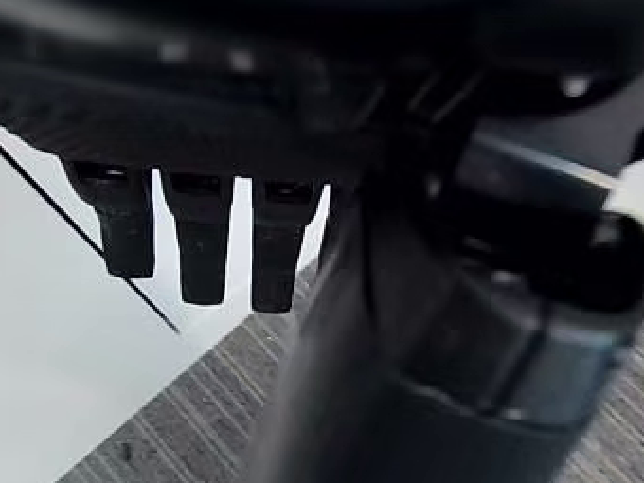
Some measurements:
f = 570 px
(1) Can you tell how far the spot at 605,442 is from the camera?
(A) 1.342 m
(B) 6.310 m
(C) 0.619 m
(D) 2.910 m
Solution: C
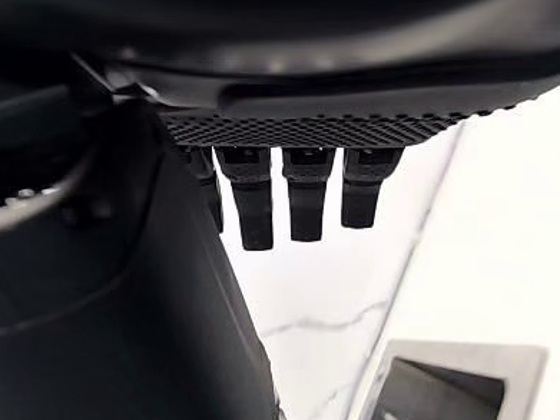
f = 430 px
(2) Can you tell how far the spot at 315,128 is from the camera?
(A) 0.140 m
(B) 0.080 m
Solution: B
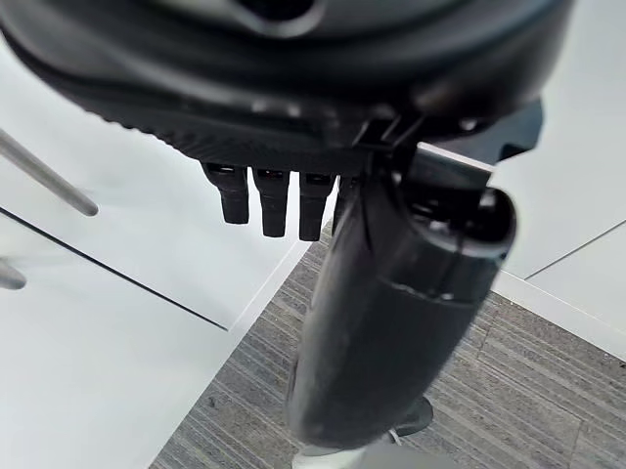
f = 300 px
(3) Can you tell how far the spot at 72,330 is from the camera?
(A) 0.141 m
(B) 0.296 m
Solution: B
